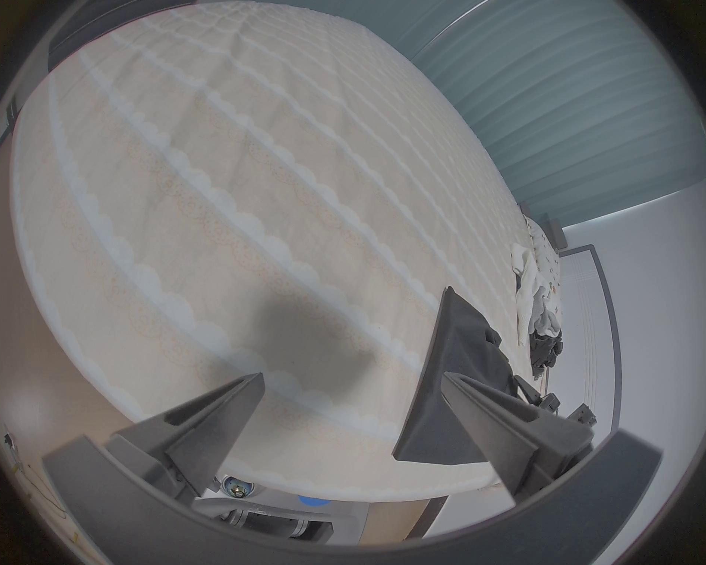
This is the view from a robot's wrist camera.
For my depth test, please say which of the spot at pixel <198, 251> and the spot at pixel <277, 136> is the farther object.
The spot at pixel <277, 136>

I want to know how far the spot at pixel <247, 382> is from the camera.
About 75 mm

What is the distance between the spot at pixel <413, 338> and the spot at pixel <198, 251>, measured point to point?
About 208 mm

